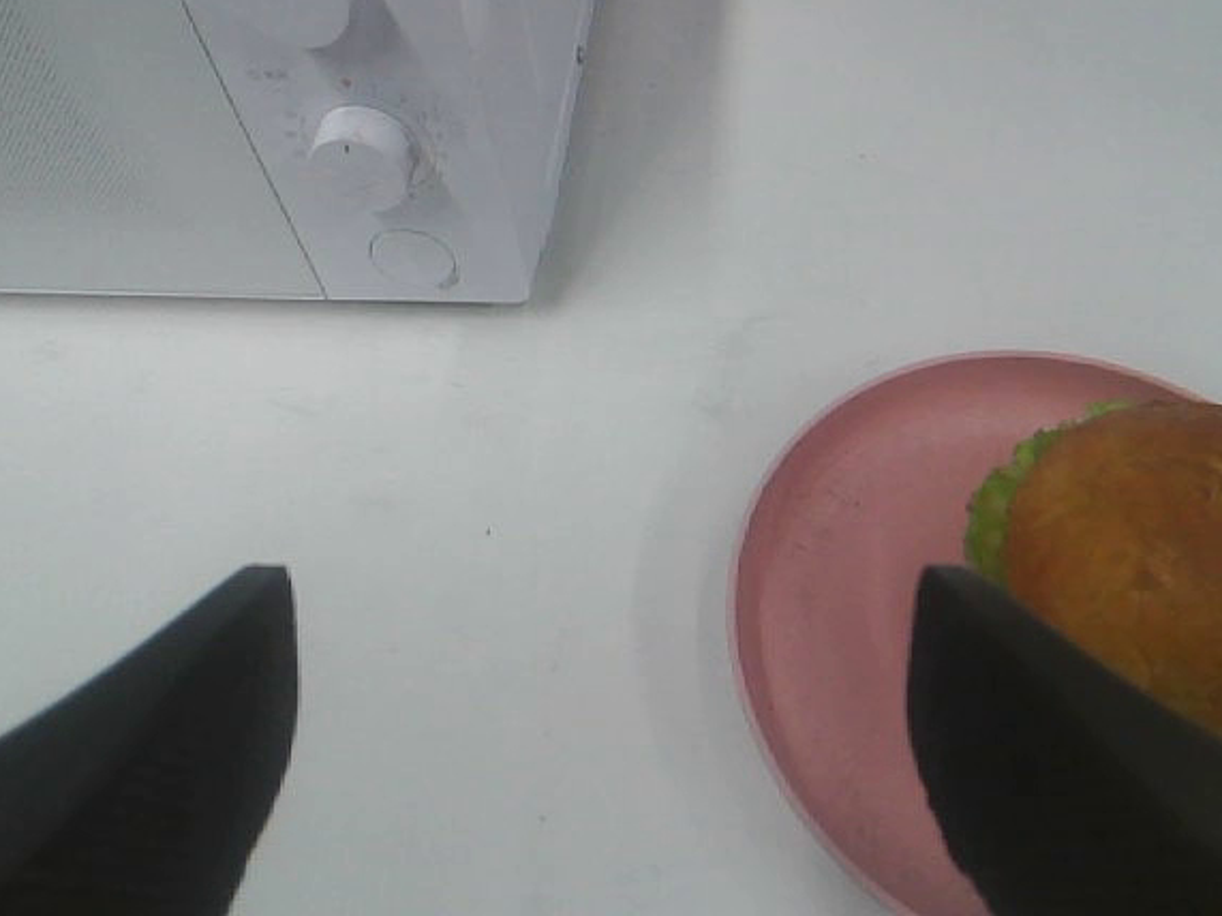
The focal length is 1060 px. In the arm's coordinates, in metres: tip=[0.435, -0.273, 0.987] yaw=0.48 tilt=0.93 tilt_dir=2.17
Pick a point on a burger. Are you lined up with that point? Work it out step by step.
Burger: at (1163, 555)
Where the gripper would land, going straight down: (718, 891)
Offset right in the picture ≈ 0.122 m
Offset up in the picture ≈ 0.066 m
Picture right, in the arm's axes = (cos(yaw), sin(yaw)) = (cos(0.48), sin(0.48)) = (0.887, 0.462)
Picture up, in the arm's axes = (-sin(yaw), cos(yaw)) = (-0.462, 0.887)
Move = offset right × picture right + offset up × picture up = 0.122 × (0.887, 0.462) + 0.066 × (-0.462, 0.887) = (0.078, 0.115) m
Goal = tip + move = (0.435, -0.273) + (0.078, 0.115) = (0.513, -0.158) m
Length of the move = √(0.078² + 0.115²) = 0.139 m
Lined up (within 0.02 m)? 0.139 ≥ 0.02, so no
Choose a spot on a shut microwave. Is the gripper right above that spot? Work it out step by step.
Shut microwave: at (489, 60)
Where the gripper would land, going straight down: (718, 891)
Offset right in the picture ≈ -0.058 m
Offset up in the picture ≈ 0.252 m
Picture right, in the arm's axes = (cos(yaw), sin(yaw)) = (cos(0.48), sin(0.48)) = (0.887, 0.462)
Picture up, in the arm's axes = (-sin(yaw), cos(yaw)) = (-0.462, 0.887)
Move = offset right × picture right + offset up × picture up = -0.058 × (0.887, 0.462) + 0.252 × (-0.462, 0.887) = (-0.168, 0.197) m
Goal = tip + move = (0.435, -0.273) + (-0.168, 0.197) = (0.267, -0.076) m
Length of the move = √((-0.168)² + 0.197²) = 0.259 m
Lined up (within 0.02 m)? 0.259 ≥ 0.02, so no
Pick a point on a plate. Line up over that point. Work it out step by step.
Plate: at (863, 529)
Where the gripper would land, going straight down: (718, 891)
Offset right in the picture ≈ 0.061 m
Offset up in the picture ≈ 0.117 m
Picture right, in the arm's axes = (cos(yaw), sin(yaw)) = (cos(0.48), sin(0.48)) = (0.887, 0.462)
Picture up, in the arm's axes = (-sin(yaw), cos(yaw)) = (-0.462, 0.887)
Move = offset right × picture right + offset up × picture up = 0.061 × (0.887, 0.462) + 0.117 × (-0.462, 0.887) = (0.000, 0.132) m
Goal = tip + move = (0.435, -0.273) + (0.000, 0.132) = (0.435, -0.141) m
Length of the move = √(0.000² + 0.132²) = 0.132 m
Lined up before moving (within 0.02 m)? 0.132 ≥ 0.02, so no
